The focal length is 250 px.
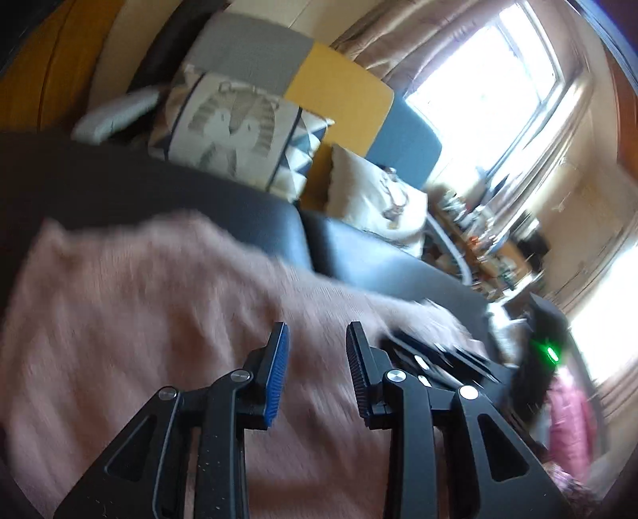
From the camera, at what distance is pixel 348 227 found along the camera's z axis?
39.4 cm

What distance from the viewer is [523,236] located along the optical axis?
1.932 m

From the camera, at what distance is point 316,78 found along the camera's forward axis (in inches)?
25.10

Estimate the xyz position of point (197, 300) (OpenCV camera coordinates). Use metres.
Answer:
(-0.074, 0.021, 0.144)

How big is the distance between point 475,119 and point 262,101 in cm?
134.5

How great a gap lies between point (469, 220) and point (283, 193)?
1172 millimetres

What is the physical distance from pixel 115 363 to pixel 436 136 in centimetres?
124.0

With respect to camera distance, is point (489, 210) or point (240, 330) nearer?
point (240, 330)

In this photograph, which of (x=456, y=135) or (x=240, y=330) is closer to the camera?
(x=240, y=330)

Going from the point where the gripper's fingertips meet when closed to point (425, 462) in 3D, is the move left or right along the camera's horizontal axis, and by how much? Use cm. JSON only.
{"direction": "right", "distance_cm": 2.7}

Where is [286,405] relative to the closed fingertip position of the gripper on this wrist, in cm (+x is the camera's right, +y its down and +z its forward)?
(-1.6, 4.9, 0.1)

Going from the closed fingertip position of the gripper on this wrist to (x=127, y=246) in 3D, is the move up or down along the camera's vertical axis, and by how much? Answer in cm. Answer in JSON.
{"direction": "up", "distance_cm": 4.9}

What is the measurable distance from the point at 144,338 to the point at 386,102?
0.998 metres

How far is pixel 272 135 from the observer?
614mm

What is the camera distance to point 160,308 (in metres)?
0.130

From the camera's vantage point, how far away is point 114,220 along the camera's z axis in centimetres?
16.8

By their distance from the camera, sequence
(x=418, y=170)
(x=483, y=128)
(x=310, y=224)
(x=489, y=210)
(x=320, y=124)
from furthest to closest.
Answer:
(x=489, y=210) > (x=483, y=128) > (x=418, y=170) > (x=320, y=124) > (x=310, y=224)

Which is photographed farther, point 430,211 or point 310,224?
point 430,211

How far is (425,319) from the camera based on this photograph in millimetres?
268

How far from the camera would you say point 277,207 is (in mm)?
326

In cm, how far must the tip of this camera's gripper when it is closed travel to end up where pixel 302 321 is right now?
4.4

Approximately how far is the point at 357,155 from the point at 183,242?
0.815 m

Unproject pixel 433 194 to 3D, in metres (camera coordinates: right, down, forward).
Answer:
(0.749, -0.457, 1.368)

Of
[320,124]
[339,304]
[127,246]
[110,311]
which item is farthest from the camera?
[320,124]

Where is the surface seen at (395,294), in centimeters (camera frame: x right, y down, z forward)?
(12.0, 3.9, 34.6)

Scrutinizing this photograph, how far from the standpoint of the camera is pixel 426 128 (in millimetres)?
870

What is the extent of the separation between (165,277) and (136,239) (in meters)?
0.042
